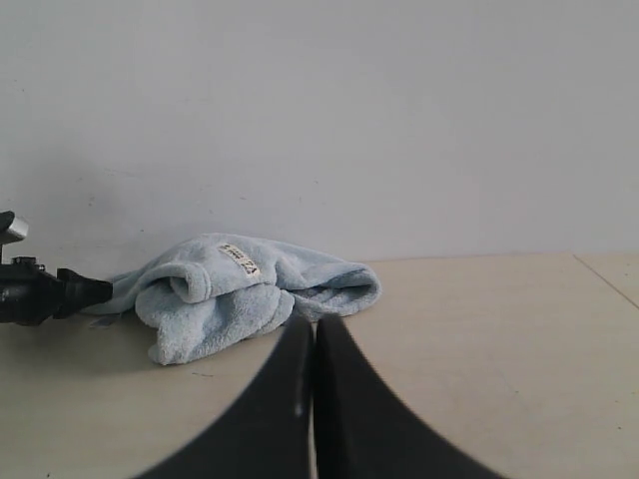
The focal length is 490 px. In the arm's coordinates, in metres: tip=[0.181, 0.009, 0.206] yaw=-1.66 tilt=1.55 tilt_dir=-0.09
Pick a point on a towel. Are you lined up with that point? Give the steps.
Towel: pixel (221, 289)
Where the gripper would land if lowered straight down: below the picture
Error right in the picture ≈ -0.101 m
Error up in the picture ≈ 0.320 m
Picture right, in the arm's axes = (cos(yaw), sin(yaw)) = (cos(-1.66), sin(-1.66)) = (-0.089, -0.996)
Picture up, in the arm's axes = (-sin(yaw), cos(yaw)) = (0.996, -0.089)
Move = error right × picture right + error up × picture up = -0.101 × (-0.089, -0.996) + 0.320 × (0.996, -0.089) = (0.328, 0.072) m
New position = tip + move = (0.181, 0.009) + (0.328, 0.072) = (0.509, 0.081) m
Length of the move = √(0.328² + 0.072²) = 0.336 m
Lined up (within 0.02 m)? 0.336 ≥ 0.02, so no
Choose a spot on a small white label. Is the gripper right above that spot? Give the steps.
Small white label: pixel (234, 251)
Where the gripper would land if lowered straight down: below the picture
Error right in the picture ≈ -0.095 m
Error up in the picture ≈ 0.377 m
Picture right, in the arm's axes = (cos(yaw), sin(yaw)) = (cos(-1.66), sin(-1.66)) = (-0.089, -0.996)
Picture up, in the arm's axes = (-sin(yaw), cos(yaw)) = (0.996, -0.089)
Move = error right × picture right + error up × picture up = -0.095 × (-0.089, -0.996) + 0.377 × (0.996, -0.089) = (0.384, 0.061) m
New position = tip + move = (0.181, 0.009) + (0.384, 0.061) = (0.565, 0.070) m
Length of the move = √(0.384² + 0.061²) = 0.389 m
Lined up (within 0.02 m)? 0.389 ≥ 0.02, so no
